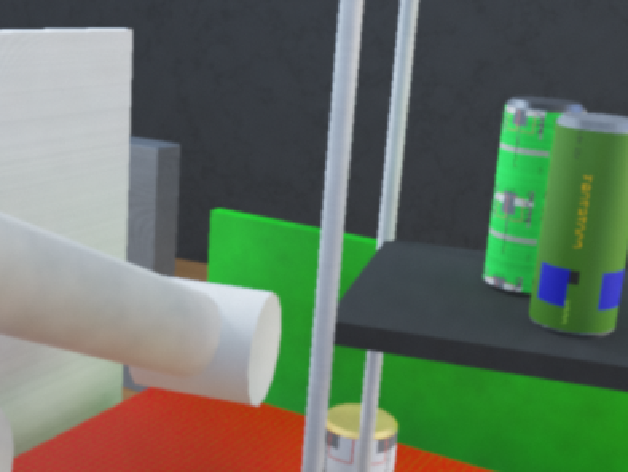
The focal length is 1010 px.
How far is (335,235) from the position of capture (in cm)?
60.9

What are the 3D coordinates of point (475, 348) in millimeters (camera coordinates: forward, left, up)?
(610, -97, -68)

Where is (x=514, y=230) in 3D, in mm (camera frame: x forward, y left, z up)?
(699, -137, 4)

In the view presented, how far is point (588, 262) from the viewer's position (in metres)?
0.617

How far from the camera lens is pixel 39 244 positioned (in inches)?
27.54

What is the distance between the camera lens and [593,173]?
0.605m

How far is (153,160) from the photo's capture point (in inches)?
111.15

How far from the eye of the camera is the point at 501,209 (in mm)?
705

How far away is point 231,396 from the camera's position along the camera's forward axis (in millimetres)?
927

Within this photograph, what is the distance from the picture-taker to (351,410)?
0.992 m

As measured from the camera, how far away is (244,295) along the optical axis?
0.935 m
